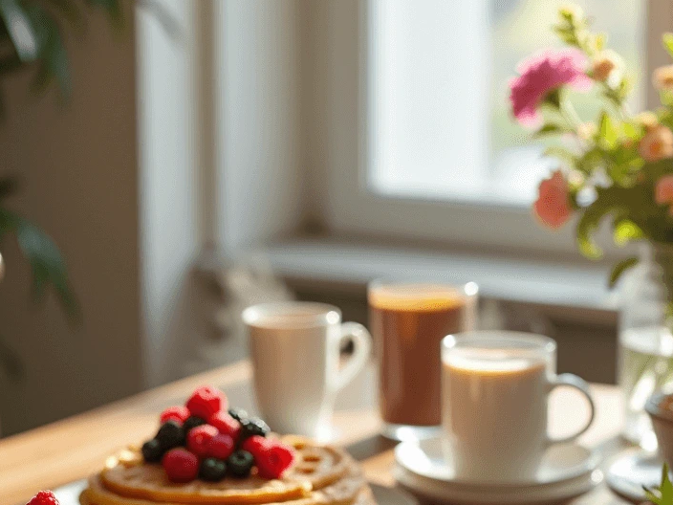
The white coffee mug near (501, 404): how wide? I need it in metres. Roughly is fine. Answer in JSON.
Answer:
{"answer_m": 0.1}
